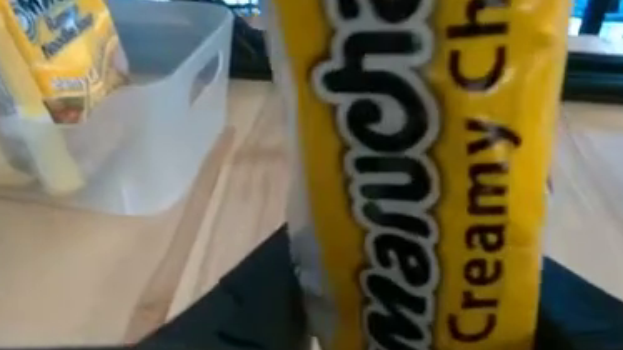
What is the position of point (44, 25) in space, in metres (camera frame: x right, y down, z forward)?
(-0.143, -0.080, 0.290)

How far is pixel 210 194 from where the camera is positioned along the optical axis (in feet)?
1.07

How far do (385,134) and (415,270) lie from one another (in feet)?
0.06

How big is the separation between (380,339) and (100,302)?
0.22m

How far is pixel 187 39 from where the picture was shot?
1.214 ft

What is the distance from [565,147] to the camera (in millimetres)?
390

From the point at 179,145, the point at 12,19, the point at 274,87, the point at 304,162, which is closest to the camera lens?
the point at 304,162

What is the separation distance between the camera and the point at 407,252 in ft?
0.20

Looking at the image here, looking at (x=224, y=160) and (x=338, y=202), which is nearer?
(x=338, y=202)

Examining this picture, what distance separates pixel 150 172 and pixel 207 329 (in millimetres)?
248

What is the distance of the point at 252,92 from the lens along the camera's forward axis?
1.455ft

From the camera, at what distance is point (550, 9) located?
4.8cm

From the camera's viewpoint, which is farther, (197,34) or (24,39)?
(197,34)

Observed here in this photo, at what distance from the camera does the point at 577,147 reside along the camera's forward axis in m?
0.39

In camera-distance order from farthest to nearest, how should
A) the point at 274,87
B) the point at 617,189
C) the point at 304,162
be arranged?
the point at 274,87 > the point at 617,189 > the point at 304,162

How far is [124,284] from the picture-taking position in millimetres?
265

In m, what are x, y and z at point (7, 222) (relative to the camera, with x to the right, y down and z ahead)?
(-0.163, 0.025, 0.298)

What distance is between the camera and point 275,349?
61 millimetres

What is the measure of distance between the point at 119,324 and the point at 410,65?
0.751 feet

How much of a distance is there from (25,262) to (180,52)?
17.1 cm

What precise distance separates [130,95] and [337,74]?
233 mm

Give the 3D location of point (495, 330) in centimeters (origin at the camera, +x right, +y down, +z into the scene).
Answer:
(2.2, 1.9, 6.5)

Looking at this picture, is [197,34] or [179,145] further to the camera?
[197,34]
